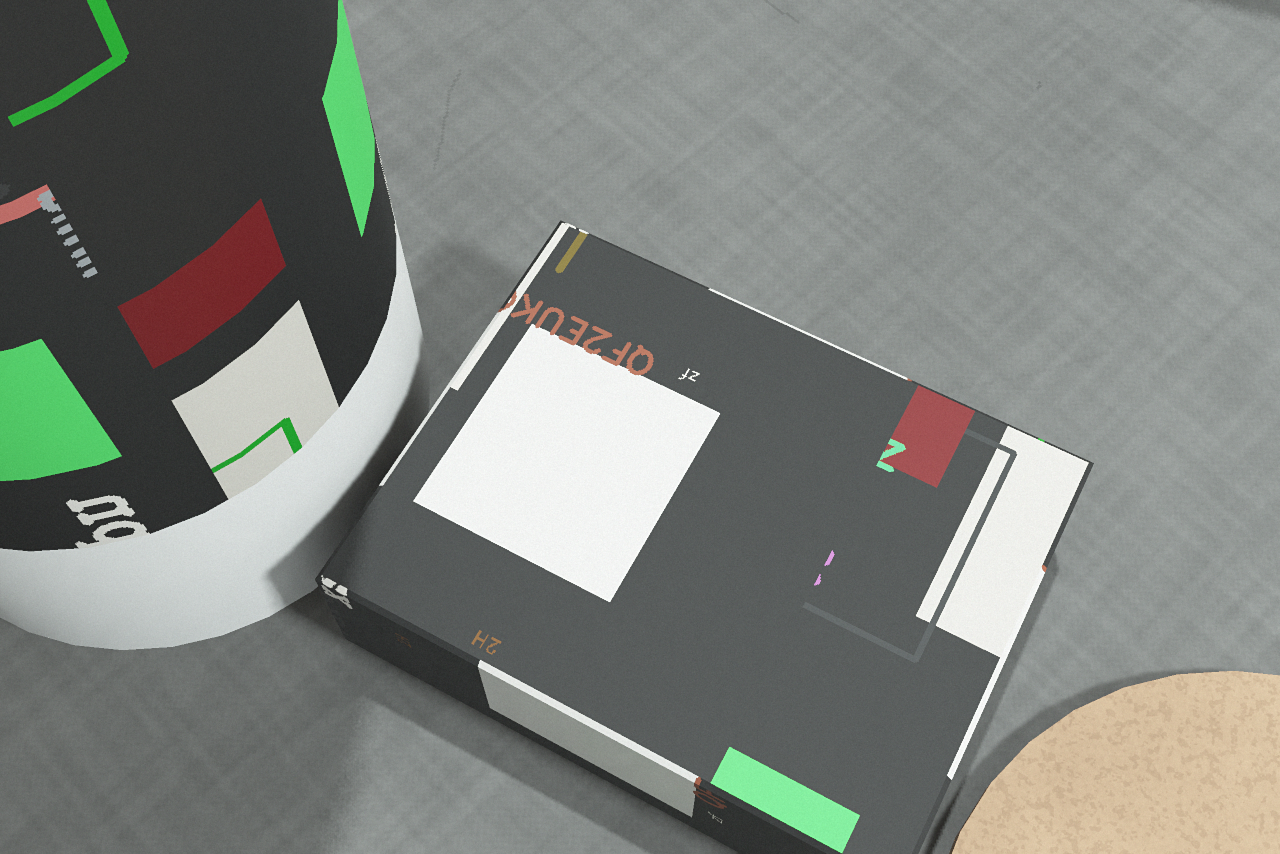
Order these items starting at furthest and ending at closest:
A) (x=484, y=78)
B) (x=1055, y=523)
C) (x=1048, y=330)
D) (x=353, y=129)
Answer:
1. (x=484, y=78)
2. (x=1048, y=330)
3. (x=1055, y=523)
4. (x=353, y=129)

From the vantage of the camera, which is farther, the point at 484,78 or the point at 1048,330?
the point at 484,78

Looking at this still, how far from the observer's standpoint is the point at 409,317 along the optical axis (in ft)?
0.763

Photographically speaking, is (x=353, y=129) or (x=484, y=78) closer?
(x=353, y=129)

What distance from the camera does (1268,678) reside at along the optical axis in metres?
0.229

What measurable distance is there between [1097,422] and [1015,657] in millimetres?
45

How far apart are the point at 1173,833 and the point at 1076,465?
5.5cm

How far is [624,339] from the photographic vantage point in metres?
0.229

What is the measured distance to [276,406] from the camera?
194 mm

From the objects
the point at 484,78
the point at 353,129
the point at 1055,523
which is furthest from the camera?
the point at 484,78

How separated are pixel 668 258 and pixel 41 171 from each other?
0.468ft

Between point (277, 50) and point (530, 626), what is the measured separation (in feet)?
0.285

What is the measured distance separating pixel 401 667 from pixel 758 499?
61mm

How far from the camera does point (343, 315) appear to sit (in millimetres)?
198

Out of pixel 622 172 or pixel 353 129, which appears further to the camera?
pixel 622 172

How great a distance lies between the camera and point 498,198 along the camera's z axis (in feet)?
0.898

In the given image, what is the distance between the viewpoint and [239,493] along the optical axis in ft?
0.666

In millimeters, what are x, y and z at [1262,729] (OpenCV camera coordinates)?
(92, 45, 225)

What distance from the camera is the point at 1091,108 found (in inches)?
11.15

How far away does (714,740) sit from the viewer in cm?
20.1

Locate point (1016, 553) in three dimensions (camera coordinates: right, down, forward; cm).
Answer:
(5.3, 1.8, 21.3)

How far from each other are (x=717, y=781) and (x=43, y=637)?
0.110m

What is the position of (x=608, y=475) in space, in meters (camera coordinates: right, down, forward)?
(-0.005, 0.007, 0.219)
